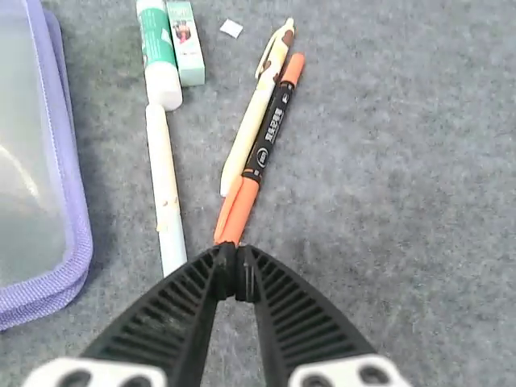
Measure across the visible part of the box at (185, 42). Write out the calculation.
Physical size ≈ 1.5 cm
Edges: (173, 45), (198, 40)
Apparent size = √((198 − 173)² + (45 − 40)²) = 25 px
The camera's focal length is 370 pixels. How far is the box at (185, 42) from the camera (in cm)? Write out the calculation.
Depth = focal length × physical size ÷ apparent size = 370 × 1.5 ÷ 25 = 22.2 cm
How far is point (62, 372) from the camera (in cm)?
7.0
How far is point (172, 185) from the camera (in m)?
0.19
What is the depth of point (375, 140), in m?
0.22
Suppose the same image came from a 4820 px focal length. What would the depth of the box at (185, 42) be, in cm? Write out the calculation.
Depth = focal length × physical size ÷ apparent size = 4820 × 1.5 ÷ 25 = 289.2 cm
